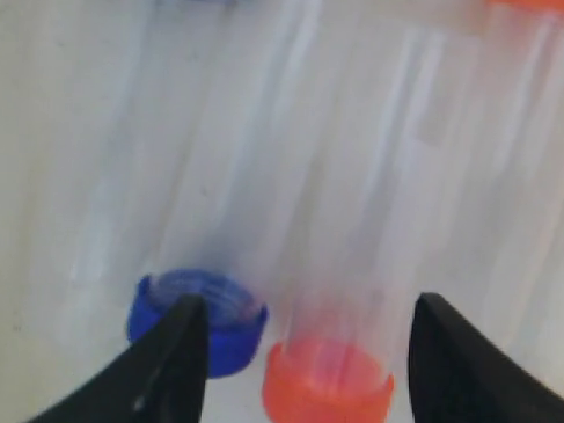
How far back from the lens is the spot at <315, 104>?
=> Approx. 6.1 in
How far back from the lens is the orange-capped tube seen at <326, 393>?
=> Approx. 5.9 in
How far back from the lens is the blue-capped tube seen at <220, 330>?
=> Approx. 5.7 in
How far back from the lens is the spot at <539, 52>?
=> Approx. 5.6 in
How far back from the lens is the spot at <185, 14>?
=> Approx. 5.9 in
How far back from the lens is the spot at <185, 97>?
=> Approx. 6.2 in
